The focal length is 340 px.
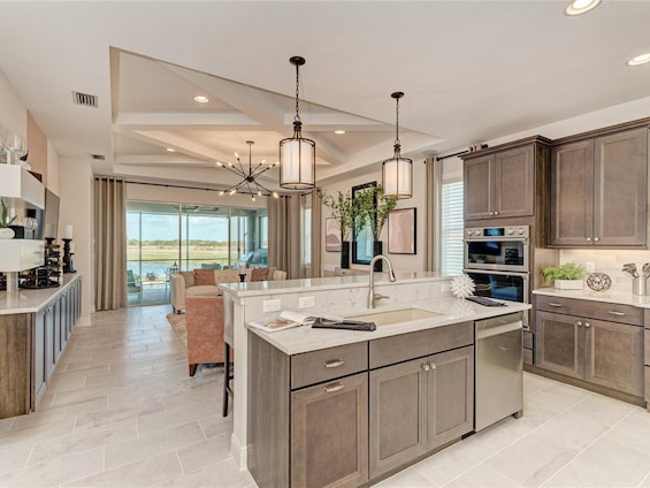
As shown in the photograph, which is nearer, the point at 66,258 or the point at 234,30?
the point at 234,30

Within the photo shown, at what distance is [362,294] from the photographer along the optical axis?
8.87 feet

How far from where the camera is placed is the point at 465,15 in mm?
2119

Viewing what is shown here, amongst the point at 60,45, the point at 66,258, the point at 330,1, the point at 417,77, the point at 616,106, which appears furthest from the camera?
the point at 66,258

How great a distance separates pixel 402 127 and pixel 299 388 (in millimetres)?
3347

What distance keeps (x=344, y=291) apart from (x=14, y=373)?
2.32m

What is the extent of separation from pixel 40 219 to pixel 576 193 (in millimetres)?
5633

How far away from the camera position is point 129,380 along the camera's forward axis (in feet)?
11.6

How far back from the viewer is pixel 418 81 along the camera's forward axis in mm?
2991

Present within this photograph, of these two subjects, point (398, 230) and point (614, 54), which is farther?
point (398, 230)

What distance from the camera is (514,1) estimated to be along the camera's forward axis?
201cm

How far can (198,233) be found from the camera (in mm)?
8350

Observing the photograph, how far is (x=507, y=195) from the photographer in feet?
12.8

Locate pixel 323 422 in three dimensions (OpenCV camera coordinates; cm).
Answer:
(-1, 92, 177)

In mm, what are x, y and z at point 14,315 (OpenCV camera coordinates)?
(-2119, 491, 2354)

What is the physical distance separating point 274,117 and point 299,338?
3.02m

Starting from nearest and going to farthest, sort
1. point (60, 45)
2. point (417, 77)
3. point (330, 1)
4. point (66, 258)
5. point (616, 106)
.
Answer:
point (330, 1)
point (60, 45)
point (417, 77)
point (616, 106)
point (66, 258)

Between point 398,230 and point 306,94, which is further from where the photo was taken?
point 398,230

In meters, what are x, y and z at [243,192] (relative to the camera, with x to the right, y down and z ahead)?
(-2.04, -1.28, 8.62)

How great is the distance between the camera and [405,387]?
2.07 meters

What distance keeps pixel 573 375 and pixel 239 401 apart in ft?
10.5

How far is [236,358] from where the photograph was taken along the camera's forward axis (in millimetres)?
2290

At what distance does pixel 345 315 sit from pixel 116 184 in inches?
268
